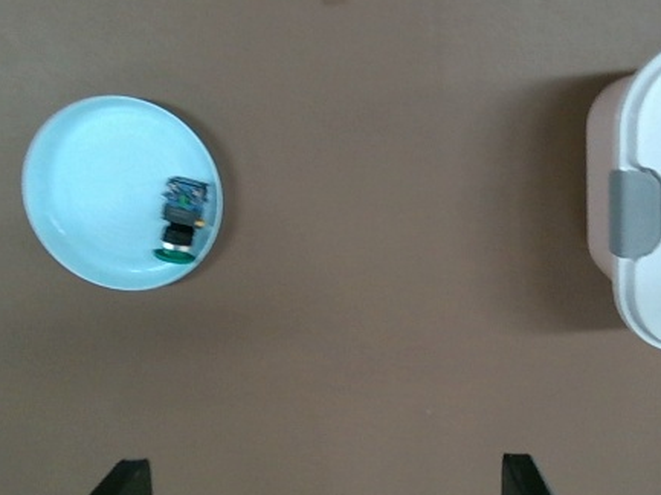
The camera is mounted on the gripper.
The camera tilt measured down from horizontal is 76°.
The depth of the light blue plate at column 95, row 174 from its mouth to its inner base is 0.016m.
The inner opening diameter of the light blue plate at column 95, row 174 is 0.176m.
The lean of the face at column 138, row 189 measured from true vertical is 89°.
